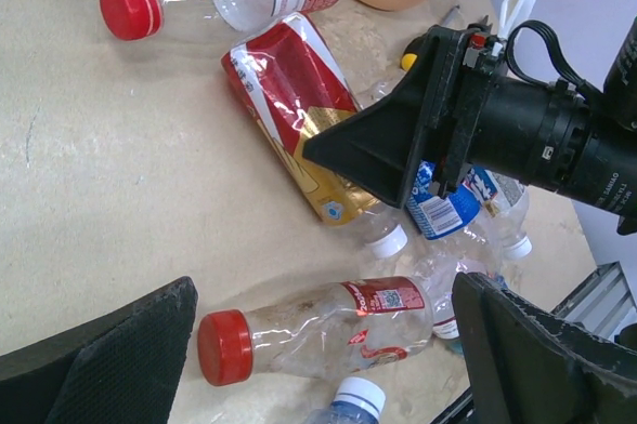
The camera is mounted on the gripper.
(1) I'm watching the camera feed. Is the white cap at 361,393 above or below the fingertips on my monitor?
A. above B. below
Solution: B. below
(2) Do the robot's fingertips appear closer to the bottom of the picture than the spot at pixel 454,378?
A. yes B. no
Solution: B. no
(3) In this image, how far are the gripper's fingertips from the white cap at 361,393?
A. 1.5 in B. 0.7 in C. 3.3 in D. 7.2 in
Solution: D. 7.2 in
